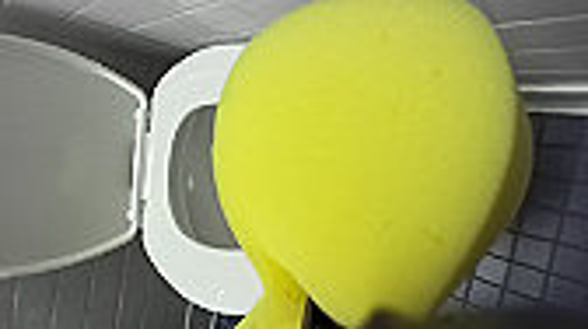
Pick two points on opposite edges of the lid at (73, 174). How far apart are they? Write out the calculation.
Actual size ≈ 34.8 cm
Edges: (73, 54), (73, 260)
Apparent size = 260 - 54 = 206 px
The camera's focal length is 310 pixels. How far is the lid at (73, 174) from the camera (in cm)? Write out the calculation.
Distance from the camera = focal length · actual size / apparent size = 310 · 34.8 / 206 = 52.4 cm
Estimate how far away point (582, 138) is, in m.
0.49
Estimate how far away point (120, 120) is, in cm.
55.8
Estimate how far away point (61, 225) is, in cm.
50.8
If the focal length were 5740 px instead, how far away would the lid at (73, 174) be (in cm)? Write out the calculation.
Distance from the camera = focal length · actual size / apparent size = 5740 · 34.8 / 206 = 969.7 cm
